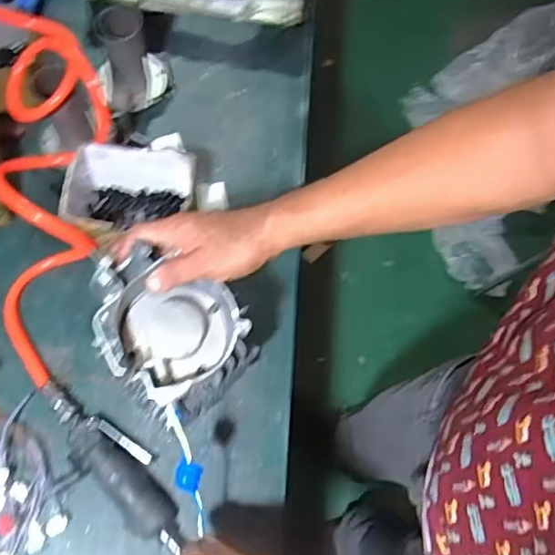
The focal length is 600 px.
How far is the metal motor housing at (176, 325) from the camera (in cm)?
53.6
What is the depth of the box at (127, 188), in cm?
73.9
